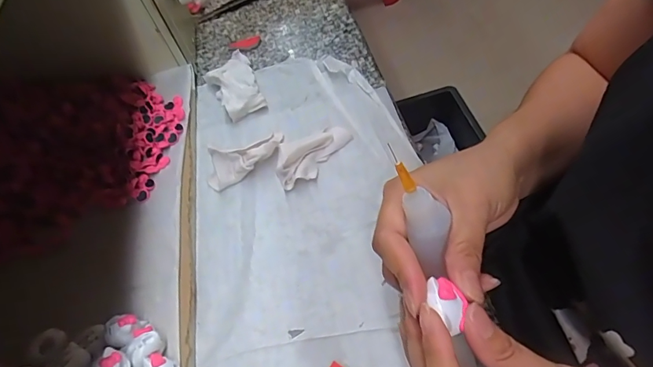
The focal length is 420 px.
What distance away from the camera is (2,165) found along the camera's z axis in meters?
0.384

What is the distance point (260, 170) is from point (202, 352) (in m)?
0.159

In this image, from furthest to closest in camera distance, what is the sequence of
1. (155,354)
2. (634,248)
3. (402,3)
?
(402,3) > (155,354) > (634,248)

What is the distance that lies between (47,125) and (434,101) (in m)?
1.113

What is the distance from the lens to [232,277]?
33.1 centimetres

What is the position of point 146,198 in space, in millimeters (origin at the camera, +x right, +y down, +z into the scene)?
(-159, 13, 374)

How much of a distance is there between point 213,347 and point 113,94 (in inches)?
10.69

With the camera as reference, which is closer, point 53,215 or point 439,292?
point 439,292

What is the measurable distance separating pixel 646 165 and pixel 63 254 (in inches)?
16.49

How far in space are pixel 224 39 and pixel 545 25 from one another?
159.2 cm

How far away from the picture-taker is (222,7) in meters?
0.592

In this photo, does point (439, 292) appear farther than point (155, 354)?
No

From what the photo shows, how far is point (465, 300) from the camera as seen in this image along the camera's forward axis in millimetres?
197

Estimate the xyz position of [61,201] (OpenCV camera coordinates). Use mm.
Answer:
(-238, 16, 379)

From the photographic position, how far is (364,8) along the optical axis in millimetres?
2114

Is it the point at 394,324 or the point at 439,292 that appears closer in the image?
the point at 439,292

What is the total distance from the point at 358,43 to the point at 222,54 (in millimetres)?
165

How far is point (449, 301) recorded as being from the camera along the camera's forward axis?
0.634 feet

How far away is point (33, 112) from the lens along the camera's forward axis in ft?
1.354

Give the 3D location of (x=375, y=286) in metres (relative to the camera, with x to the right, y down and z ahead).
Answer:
(0.036, 0.075, 0.309)

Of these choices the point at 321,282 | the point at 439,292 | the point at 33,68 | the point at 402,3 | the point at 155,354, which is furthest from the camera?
the point at 402,3

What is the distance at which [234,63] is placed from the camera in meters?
0.481

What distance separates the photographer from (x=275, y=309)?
0.309 metres
